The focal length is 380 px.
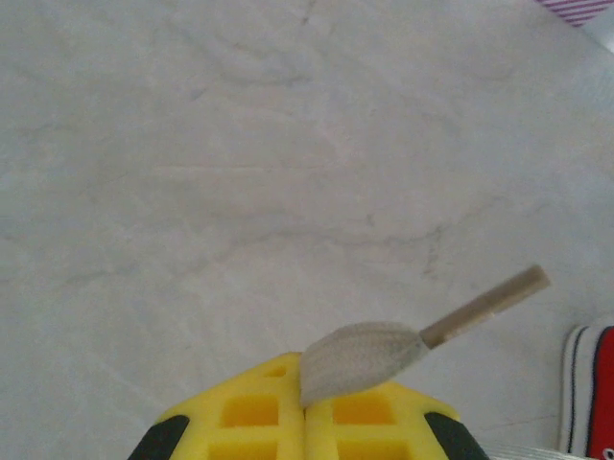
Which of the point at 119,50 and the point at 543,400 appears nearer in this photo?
the point at 119,50

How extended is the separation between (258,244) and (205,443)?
173 millimetres

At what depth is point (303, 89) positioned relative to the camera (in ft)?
0.88

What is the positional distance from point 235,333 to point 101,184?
109 millimetres

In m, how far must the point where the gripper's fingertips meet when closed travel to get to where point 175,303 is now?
0.13

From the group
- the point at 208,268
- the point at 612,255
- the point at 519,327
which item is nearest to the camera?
the point at 208,268

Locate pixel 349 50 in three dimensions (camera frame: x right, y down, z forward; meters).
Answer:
(0.038, -0.142, 0.294)

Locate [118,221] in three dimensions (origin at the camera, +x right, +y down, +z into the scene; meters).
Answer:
(-0.097, -0.005, 0.200)

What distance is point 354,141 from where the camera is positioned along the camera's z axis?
0.906ft

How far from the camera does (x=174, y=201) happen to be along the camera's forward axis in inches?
8.41

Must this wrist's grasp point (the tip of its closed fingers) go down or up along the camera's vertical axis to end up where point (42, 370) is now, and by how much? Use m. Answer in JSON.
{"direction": "down", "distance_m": 0.029}

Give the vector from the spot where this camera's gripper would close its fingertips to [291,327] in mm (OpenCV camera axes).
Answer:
(-7, 22, 133)

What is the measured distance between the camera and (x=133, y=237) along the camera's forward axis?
0.659ft

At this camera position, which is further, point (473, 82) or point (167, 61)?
point (473, 82)

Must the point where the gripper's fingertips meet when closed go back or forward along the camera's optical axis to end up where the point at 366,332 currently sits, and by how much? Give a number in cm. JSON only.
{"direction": "back", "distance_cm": 2.1}

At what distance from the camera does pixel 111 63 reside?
21.7 cm

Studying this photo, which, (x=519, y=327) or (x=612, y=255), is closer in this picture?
(x=519, y=327)

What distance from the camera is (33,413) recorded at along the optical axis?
6.61 inches

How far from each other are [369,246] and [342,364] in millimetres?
195

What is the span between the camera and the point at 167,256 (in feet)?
0.68

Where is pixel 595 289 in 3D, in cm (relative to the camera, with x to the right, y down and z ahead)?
(28.0, 5.6, 35.5)

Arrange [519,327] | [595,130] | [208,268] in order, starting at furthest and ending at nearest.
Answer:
[595,130]
[519,327]
[208,268]

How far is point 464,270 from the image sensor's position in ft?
0.96

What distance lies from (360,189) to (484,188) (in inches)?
5.05

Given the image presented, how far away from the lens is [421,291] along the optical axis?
0.27 m

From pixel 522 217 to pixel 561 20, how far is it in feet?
0.93

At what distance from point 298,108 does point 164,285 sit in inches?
5.82
